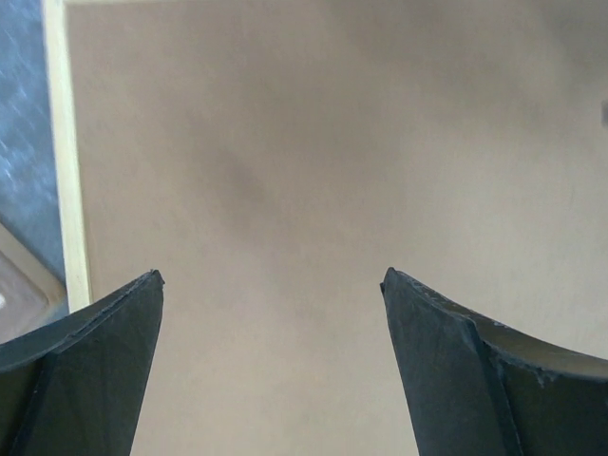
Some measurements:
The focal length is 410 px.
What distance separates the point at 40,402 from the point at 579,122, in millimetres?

312mm

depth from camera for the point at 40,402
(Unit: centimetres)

6.9cm

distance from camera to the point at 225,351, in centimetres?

28.4cm

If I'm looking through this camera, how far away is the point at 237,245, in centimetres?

27.5cm

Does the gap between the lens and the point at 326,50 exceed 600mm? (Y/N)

N

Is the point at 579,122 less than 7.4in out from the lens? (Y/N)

N

